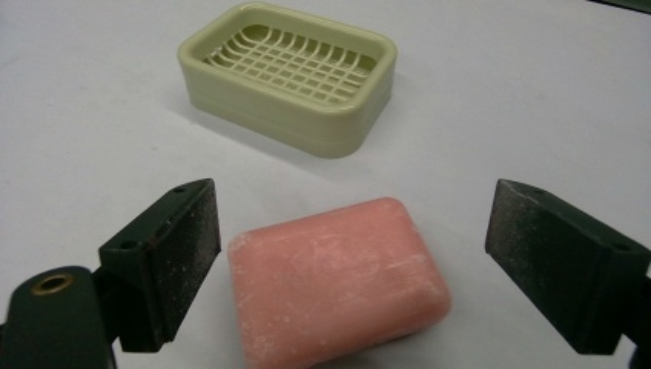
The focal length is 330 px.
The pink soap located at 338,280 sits 0.122 m from the camera.
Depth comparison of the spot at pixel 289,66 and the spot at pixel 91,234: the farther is the spot at pixel 289,66.
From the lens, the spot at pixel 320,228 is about 0.135 m away.
